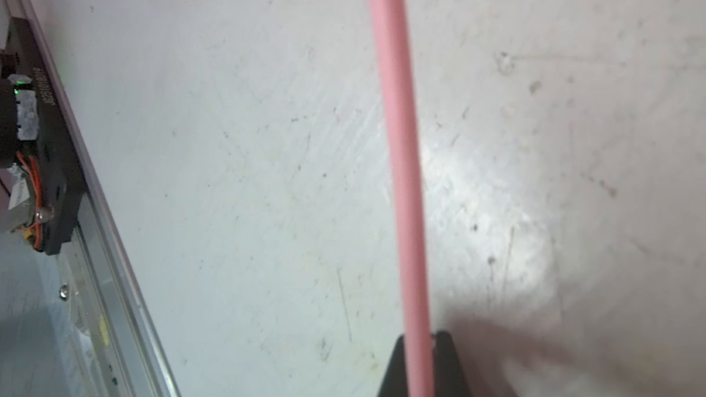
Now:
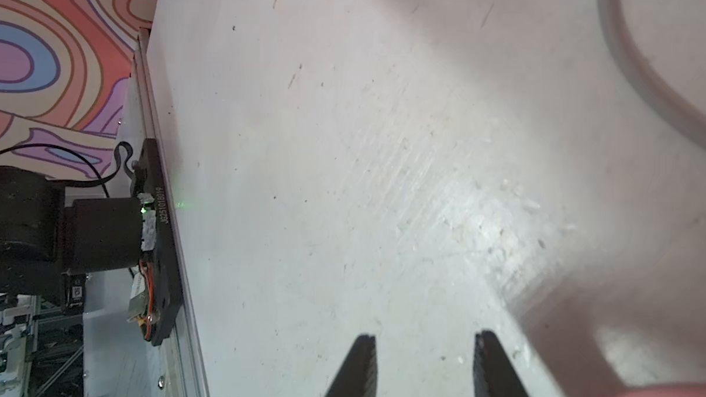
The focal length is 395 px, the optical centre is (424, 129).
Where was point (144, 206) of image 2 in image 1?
[16, 87]
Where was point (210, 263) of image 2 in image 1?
[120, 115]
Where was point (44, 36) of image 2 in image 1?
out of view
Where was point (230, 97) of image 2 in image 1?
out of view
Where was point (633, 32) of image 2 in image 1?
out of view
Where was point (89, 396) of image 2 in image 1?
out of view
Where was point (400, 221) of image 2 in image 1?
out of view
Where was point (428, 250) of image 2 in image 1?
out of view
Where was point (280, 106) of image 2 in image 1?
out of view
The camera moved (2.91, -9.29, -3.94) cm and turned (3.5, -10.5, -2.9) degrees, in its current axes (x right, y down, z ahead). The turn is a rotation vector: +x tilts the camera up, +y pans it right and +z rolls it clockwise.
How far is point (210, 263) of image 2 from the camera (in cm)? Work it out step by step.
Match in image 1: (120, 115)
Lens distortion: small, but non-square pixels can throw off triangulation
Estimated depth: about 29.0 cm
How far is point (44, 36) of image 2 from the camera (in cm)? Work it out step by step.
Match in image 1: out of view, so can't triangulate
Estimated depth: about 51.8 cm
